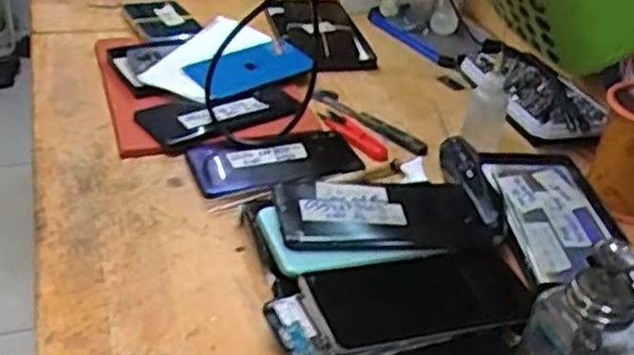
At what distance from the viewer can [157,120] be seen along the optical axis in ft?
2.183

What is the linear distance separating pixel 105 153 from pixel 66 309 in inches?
7.12

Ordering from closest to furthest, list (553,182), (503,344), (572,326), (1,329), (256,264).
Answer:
(572,326) → (503,344) → (256,264) → (553,182) → (1,329)

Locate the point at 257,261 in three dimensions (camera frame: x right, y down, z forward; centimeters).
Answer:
(-4.4, 6.2, 53.9)

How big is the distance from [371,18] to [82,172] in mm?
441

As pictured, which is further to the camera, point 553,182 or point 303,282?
point 553,182

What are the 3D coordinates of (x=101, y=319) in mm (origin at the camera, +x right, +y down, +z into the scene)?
(-142, 94, 482)

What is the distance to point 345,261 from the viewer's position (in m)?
0.509

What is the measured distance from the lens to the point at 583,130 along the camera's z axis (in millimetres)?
687

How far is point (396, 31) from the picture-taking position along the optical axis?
893mm

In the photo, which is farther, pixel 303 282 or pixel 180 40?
pixel 180 40

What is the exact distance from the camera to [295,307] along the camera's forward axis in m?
0.480

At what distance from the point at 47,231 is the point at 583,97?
52.3 cm

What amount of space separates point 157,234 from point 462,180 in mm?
245

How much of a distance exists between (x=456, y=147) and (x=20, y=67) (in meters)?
1.492

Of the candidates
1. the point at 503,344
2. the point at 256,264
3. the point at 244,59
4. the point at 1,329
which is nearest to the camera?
the point at 503,344

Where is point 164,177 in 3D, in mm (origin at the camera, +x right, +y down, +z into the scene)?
(-128, 0, 616)

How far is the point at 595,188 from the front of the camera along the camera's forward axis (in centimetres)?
64.4

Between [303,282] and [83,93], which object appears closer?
[303,282]

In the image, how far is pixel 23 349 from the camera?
1.276 m

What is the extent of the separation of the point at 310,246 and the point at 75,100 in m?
0.308

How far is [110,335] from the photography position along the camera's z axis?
47.3 centimetres

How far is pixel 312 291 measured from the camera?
49.1 cm
